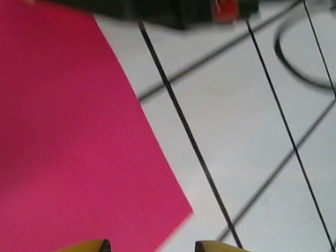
1. Going by depth from the camera, is the surface at (102,6) the nearer one relative to the surface at (18,176)? (yes/no)
Yes.
2. How far from the camera would you say the paper at (27,136) is, in cm?
Along the camera's viewing axis, the paper at (27,136) is 14.3 cm out.
3. What distance separates the surface at (315,188) from the camera, in cm?
The camera is separated from the surface at (315,188) by 30.2 cm.
4. camera to the surface at (40,165) distance pls
Measure in cm.
The z-distance from the camera to the surface at (40,165) is 14.6 cm.
5. I'd like the distance from the camera to the surface at (13,208). Measure in cm.
The camera depth at the surface at (13,208) is 13.6 cm.
